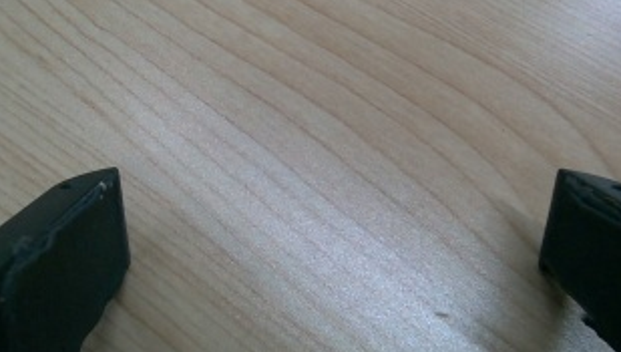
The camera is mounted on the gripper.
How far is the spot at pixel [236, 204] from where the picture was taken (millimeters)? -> The spot at pixel [236, 204] lies at roughly 104mm from the camera.
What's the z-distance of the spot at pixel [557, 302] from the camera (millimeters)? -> The spot at pixel [557, 302] is at a depth of 97mm.
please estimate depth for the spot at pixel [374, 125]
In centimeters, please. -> From the viewpoint of this photo, the spot at pixel [374, 125] is 11.4cm away.
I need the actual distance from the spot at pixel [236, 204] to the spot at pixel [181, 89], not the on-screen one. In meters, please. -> The estimated distance from the spot at pixel [181, 89] to the spot at pixel [236, 204] is 0.037m.
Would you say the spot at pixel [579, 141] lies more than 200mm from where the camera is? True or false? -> false
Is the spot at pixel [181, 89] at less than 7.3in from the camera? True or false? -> true
